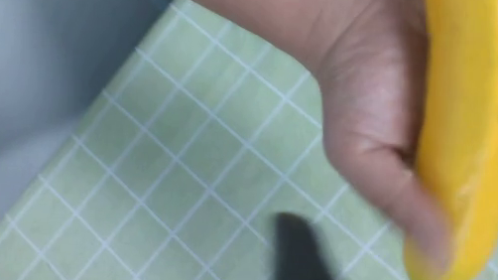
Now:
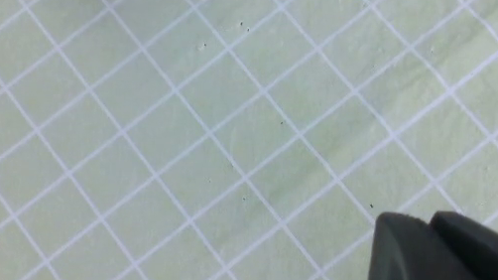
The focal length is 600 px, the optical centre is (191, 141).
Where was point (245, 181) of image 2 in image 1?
out of view
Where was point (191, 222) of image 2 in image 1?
out of view
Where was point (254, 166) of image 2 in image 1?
out of view
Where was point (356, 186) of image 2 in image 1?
out of view
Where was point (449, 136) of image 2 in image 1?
out of view
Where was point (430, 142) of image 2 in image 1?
out of view
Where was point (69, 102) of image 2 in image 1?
out of view
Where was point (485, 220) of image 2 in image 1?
out of view
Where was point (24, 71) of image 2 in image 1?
out of view
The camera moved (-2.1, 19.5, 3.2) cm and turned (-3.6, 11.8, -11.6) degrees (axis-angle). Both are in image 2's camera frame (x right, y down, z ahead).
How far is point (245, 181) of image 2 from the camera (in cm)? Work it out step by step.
Match in image 1: out of view, so can't triangulate
Estimated depth ≈ 41.9 cm
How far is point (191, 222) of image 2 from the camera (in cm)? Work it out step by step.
Match in image 1: out of view, so can't triangulate
Estimated depth ≈ 41.9 cm
